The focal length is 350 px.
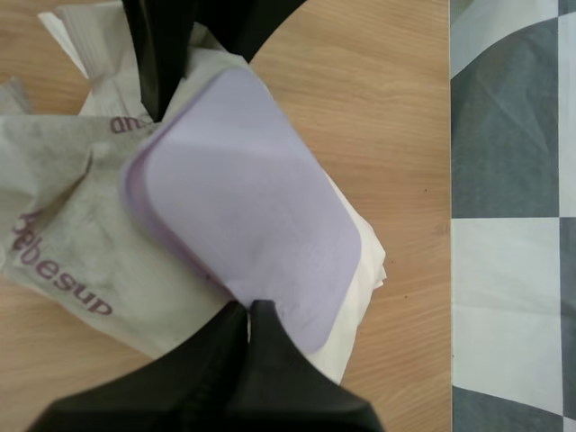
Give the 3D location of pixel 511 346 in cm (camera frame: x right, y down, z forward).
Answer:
(18.7, 10.7, 29.1)

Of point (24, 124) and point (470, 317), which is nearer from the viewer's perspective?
point (24, 124)

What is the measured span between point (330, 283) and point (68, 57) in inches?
6.54

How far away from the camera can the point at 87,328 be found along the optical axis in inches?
6.75

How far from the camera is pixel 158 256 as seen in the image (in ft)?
0.389

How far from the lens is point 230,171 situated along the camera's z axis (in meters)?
0.116

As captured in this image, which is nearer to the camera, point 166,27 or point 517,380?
point 166,27

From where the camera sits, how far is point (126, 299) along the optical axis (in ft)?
0.389

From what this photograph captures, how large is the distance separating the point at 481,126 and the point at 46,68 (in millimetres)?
319

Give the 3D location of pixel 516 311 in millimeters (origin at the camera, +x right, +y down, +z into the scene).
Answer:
(190, 78, 290)

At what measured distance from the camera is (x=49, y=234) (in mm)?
116

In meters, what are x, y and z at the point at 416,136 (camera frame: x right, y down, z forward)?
(0.108, -0.071, 0.297)

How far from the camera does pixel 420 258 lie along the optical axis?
0.981ft

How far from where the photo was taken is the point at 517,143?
0.946 ft

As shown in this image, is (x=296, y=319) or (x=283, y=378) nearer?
(x=283, y=378)

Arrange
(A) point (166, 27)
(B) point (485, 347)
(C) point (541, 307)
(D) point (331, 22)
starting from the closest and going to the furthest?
(A) point (166, 27), (D) point (331, 22), (C) point (541, 307), (B) point (485, 347)

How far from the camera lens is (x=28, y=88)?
6.34 inches

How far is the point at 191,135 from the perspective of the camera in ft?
0.360

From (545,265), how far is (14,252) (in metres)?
0.339

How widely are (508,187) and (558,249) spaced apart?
61 millimetres

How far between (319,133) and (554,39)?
0.206 meters

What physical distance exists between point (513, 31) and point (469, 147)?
0.099 m

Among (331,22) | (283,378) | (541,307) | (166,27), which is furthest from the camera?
(541,307)
